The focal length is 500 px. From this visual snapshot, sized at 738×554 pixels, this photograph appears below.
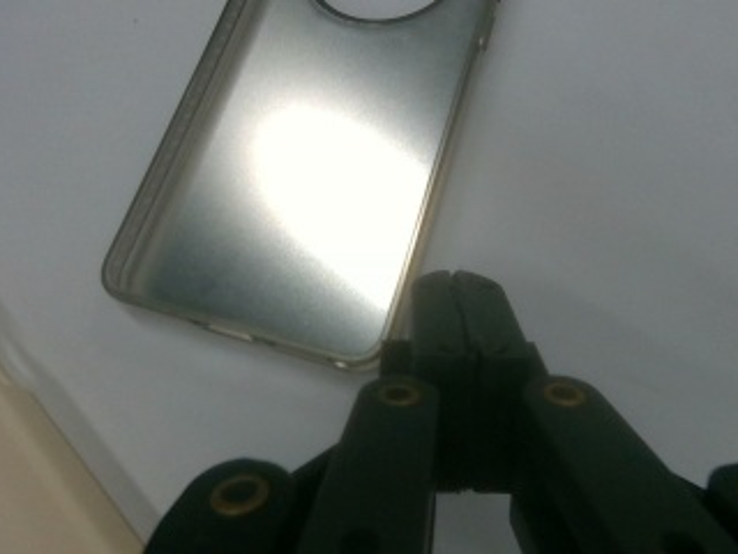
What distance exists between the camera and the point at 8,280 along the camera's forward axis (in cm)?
15.0

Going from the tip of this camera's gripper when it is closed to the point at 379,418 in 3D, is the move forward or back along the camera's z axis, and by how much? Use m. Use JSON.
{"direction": "back", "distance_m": 0.047}

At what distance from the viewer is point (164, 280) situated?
142 millimetres

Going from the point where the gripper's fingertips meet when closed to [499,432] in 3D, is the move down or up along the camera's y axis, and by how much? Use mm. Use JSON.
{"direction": "down", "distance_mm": 17}

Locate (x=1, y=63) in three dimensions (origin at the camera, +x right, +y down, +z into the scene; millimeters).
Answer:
(-123, -72, 177)

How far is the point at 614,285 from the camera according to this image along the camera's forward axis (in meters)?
0.12

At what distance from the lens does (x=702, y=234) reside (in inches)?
4.78

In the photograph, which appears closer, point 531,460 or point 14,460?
point 531,460

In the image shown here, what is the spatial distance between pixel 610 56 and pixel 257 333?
128 mm

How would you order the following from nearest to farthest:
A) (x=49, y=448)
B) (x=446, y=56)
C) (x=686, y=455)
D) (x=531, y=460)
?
(x=531, y=460)
(x=686, y=455)
(x=49, y=448)
(x=446, y=56)

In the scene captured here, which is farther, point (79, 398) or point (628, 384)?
point (79, 398)

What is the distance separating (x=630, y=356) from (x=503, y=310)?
5.0 cm

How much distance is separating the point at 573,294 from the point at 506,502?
0.05 metres

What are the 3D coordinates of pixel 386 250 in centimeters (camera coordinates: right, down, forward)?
(0.5, -0.7, 13.4)

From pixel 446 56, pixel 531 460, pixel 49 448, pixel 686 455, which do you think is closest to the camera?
pixel 531 460

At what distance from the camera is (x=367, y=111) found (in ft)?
0.49

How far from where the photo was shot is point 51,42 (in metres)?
0.18

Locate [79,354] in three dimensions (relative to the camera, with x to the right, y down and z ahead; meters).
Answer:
(-0.077, 0.021, 0.139)

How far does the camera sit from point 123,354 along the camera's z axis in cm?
13.7

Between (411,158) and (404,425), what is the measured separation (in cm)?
9.5

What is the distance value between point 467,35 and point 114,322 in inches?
5.19

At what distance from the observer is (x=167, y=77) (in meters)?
0.17

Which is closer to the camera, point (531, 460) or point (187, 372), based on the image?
point (531, 460)

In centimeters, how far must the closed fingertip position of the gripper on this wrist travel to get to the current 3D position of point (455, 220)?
3.2

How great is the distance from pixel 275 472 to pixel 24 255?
13.1 centimetres

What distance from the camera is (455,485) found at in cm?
7.5

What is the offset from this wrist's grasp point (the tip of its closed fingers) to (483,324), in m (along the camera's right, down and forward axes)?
(0.002, 0.001, -0.028)
